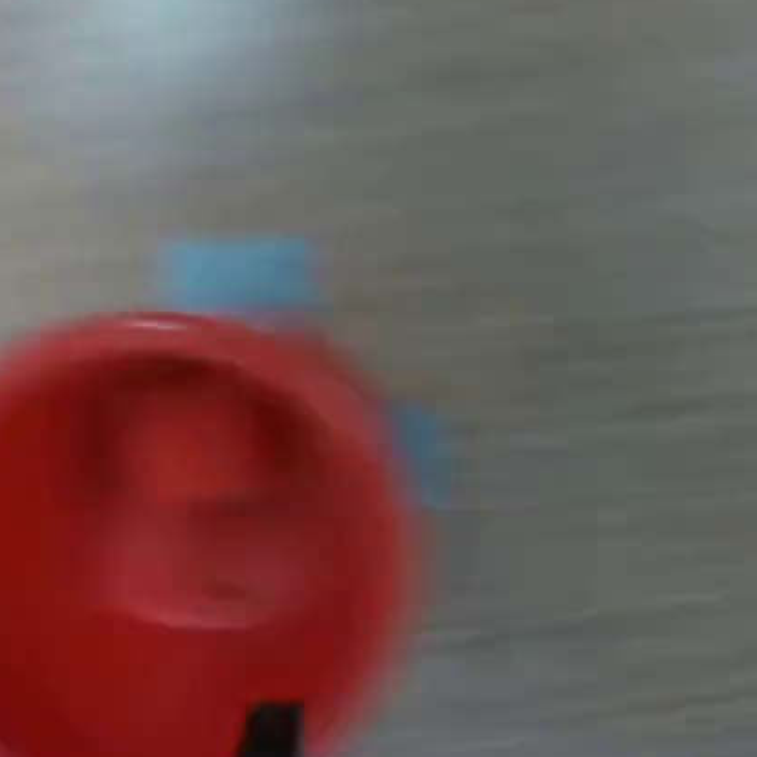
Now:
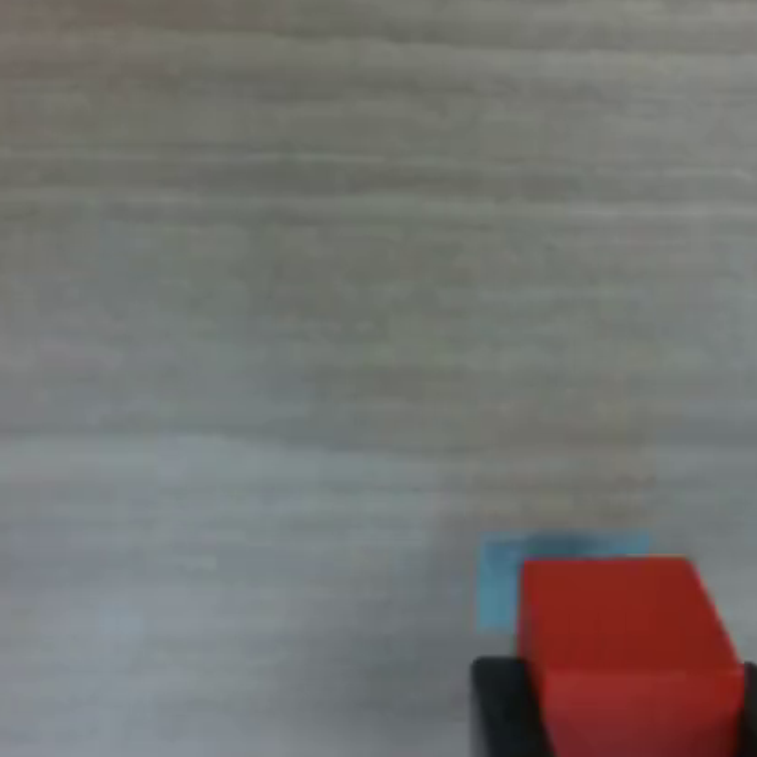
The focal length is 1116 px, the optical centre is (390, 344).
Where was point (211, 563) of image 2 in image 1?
out of view
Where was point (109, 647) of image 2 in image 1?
out of view
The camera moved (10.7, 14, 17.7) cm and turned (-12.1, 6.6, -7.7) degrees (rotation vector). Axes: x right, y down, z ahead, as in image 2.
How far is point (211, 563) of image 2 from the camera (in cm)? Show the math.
Same point in image 1: out of view, so can't triangulate
Estimated depth ≈ 18.2 cm
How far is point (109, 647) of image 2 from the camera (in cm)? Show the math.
Same point in image 1: out of view, so can't triangulate
Estimated depth ≈ 18.8 cm
